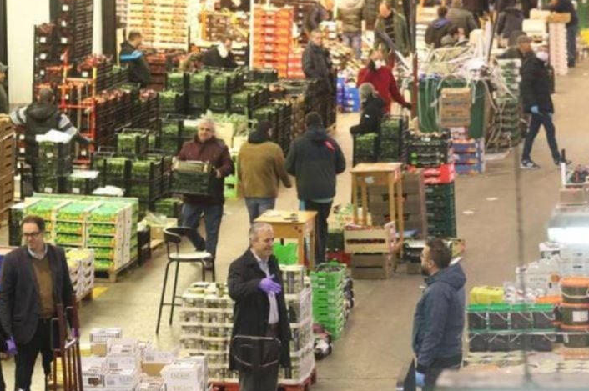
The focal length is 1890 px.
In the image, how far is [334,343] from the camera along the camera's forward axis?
54.7ft

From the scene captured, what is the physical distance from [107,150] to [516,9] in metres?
12.3

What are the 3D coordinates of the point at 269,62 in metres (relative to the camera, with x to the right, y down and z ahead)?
(-0.40, -2.18, 30.70)

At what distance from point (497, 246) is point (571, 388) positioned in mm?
14290

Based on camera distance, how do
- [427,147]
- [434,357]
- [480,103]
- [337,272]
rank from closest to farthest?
[434,357], [337,272], [427,147], [480,103]

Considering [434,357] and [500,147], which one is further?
[500,147]

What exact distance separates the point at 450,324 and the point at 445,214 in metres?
7.46

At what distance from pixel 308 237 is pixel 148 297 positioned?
1.98m

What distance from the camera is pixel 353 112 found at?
99.0 ft

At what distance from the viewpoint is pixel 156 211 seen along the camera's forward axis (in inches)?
815

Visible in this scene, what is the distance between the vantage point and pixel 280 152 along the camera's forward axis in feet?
61.4

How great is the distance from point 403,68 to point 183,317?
528 inches

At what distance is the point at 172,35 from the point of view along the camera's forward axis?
32920mm

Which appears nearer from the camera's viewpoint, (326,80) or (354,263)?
(354,263)

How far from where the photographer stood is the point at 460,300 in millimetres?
13247

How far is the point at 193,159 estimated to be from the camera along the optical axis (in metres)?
18.5

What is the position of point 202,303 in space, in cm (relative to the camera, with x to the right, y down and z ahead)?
(-73, 85, 1491)

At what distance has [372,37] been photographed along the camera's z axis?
110 ft

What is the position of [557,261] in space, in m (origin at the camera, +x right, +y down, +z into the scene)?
(2.30, 0.58, 16.50)

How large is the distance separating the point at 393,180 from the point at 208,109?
499cm

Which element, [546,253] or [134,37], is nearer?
[546,253]

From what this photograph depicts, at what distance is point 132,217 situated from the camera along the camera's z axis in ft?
62.1

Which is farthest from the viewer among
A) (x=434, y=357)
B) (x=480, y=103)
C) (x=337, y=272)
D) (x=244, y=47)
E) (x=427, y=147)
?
(x=244, y=47)
